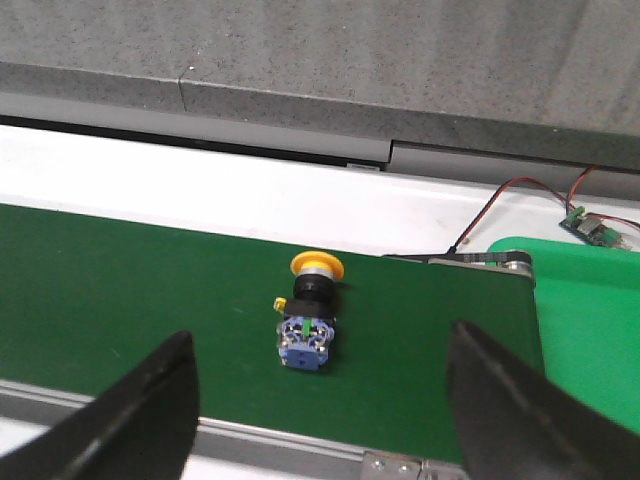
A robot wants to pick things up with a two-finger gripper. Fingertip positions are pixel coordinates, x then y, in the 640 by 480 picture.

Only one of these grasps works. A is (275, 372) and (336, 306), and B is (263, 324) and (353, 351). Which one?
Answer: B

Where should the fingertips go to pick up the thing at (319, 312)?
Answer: [[262, 273], [359, 318]]

